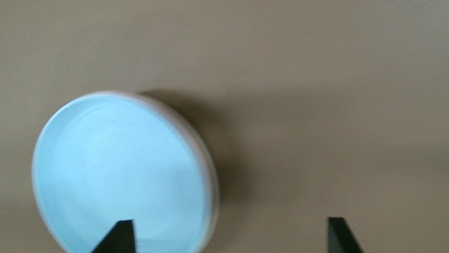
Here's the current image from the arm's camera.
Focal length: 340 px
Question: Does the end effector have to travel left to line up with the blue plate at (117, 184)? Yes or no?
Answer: Yes.

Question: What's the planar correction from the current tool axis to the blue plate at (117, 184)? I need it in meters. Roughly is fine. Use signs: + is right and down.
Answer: -0.13, 0.05

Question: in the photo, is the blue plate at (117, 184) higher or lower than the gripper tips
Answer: Higher.

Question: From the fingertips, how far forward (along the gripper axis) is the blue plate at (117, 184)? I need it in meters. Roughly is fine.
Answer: 0.18

